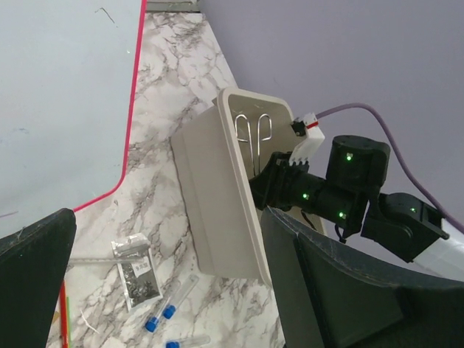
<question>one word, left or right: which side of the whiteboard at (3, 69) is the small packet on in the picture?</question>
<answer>right</answer>
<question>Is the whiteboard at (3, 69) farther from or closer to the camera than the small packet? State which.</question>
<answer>closer</answer>
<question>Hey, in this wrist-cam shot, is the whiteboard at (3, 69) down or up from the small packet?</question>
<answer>up</answer>
